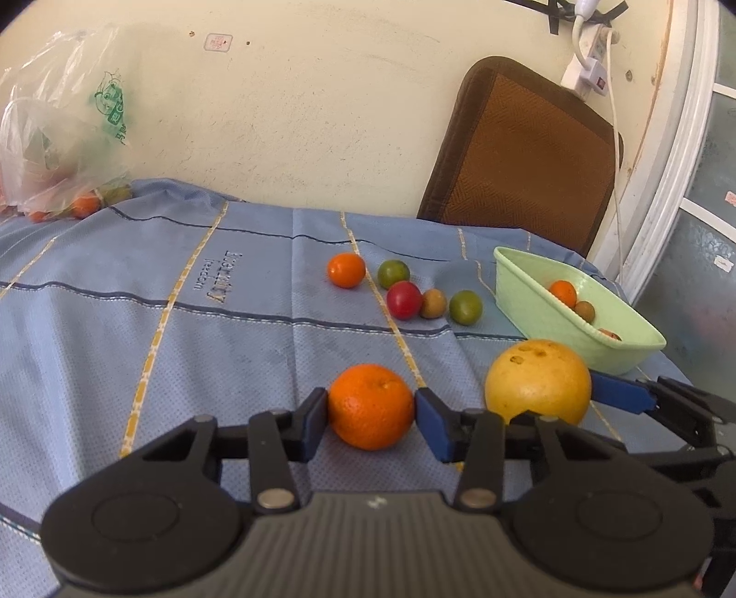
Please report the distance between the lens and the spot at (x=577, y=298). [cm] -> It's about 38.2 centimeters away.
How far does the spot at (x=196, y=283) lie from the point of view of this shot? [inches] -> 8.9 inches or so.
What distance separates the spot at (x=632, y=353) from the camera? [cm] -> 23.3 centimeters or so.
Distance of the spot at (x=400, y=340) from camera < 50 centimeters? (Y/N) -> Y
